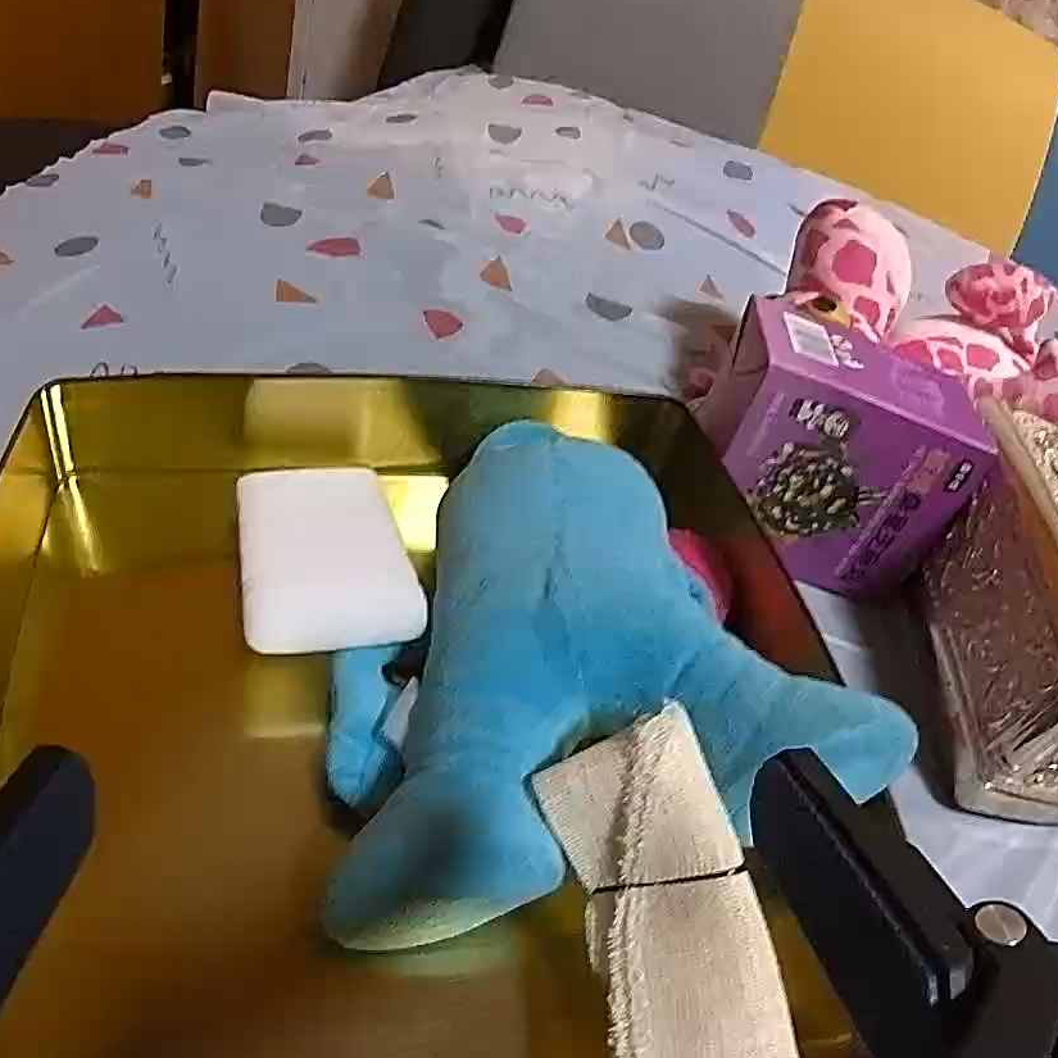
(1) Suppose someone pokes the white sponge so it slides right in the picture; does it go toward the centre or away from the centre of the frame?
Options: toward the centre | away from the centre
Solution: toward the centre
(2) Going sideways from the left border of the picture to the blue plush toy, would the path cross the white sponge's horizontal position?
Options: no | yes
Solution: yes
